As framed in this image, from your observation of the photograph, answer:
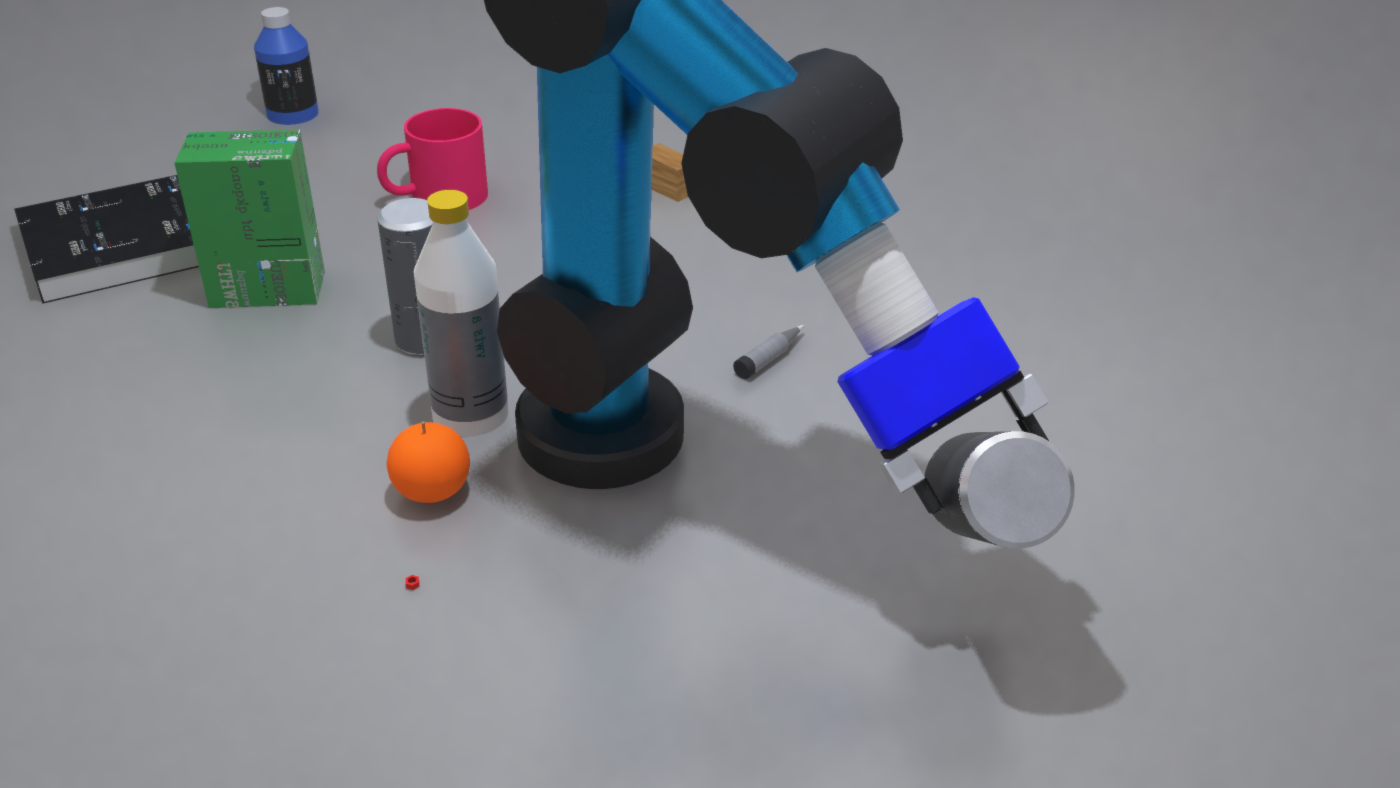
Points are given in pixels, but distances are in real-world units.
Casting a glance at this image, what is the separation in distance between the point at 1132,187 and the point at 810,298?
0.431 metres

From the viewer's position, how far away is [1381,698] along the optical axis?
0.929 meters

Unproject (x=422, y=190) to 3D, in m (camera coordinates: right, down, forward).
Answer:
(-0.287, -0.210, 1.431)

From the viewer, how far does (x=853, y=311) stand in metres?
0.910

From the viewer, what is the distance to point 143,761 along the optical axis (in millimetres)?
874

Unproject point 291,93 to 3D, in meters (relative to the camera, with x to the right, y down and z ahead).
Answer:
(-0.466, -0.343, 1.580)

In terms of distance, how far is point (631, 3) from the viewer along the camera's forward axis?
2.819 ft

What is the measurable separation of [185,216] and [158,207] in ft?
0.120

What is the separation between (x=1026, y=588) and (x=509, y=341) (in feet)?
1.399

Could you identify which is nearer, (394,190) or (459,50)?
(394,190)

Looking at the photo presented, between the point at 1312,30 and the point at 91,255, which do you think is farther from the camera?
the point at 1312,30

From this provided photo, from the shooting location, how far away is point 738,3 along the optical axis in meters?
1.922

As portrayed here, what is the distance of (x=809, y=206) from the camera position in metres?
0.868

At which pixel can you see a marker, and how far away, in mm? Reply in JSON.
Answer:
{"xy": [764, 352], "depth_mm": 1215}

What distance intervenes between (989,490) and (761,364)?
375 millimetres

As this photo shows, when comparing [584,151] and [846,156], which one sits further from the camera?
[584,151]

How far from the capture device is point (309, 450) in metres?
1.125

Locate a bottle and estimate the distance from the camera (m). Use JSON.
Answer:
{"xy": [285, 70], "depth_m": 1.563}

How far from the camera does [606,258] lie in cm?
99.3
